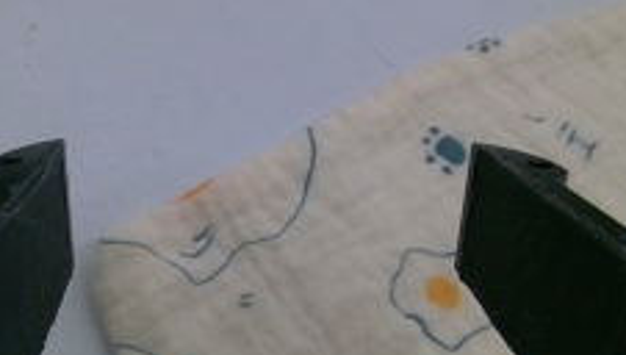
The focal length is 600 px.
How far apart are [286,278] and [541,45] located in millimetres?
156

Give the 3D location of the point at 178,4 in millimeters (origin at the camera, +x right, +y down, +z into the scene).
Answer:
(-47, -61, 205)

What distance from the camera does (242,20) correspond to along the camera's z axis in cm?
20.9

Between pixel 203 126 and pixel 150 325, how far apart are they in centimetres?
6.4

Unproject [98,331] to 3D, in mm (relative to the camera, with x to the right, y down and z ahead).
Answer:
(-49, 35, 133)

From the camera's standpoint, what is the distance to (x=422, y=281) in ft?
0.554

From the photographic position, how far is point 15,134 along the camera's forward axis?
0.154 meters

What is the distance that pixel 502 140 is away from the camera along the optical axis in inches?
8.33

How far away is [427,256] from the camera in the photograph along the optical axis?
174 mm

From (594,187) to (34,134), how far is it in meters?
0.175

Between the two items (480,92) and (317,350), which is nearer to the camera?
(317,350)

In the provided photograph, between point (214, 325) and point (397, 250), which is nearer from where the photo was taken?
point (214, 325)

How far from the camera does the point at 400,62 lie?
0.220m

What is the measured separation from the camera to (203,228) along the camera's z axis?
0.514ft

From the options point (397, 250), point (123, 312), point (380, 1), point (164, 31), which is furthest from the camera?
point (380, 1)

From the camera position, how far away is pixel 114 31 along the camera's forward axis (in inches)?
7.38

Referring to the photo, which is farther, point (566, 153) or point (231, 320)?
point (566, 153)

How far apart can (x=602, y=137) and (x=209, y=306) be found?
0.515ft

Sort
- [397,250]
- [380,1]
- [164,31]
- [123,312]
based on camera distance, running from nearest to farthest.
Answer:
[123,312], [397,250], [164,31], [380,1]

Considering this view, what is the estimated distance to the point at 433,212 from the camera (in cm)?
18.4

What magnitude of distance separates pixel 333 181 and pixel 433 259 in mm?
34

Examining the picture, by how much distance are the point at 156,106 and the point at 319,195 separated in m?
0.055

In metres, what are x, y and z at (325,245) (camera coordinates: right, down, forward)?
(0.003, 0.018, 0.166)
